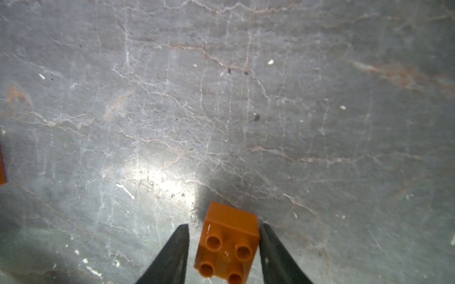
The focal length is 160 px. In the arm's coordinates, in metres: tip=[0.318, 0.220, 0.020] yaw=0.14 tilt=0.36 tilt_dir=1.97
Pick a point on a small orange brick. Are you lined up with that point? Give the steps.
Small orange brick: at (229, 245)
Spot straight below the gripper: (224, 232)
Offset right in the picture ≈ 0.004 m
Offset up in the picture ≈ -0.001 m
Picture right, in the arm's axes = (cos(yaw), sin(yaw)) = (cos(0.14), sin(0.14)) = (0.990, 0.140)
Picture up, in the arm's axes = (-sin(yaw), cos(yaw)) = (-0.140, 0.990)
Move = offset right × picture right + offset up × picture up = 0.004 × (0.990, 0.140) + (-0.001) × (-0.140, 0.990) = (0.004, 0.000) m
Goal = tip + move = (0.318, 0.220) + (0.004, 0.000) = (0.322, 0.220) m
Distance to move = √(0.004² + 0.000²) = 0.004 m
Lined up (within 0.02 m)? 0.004 < 0.02, so yes
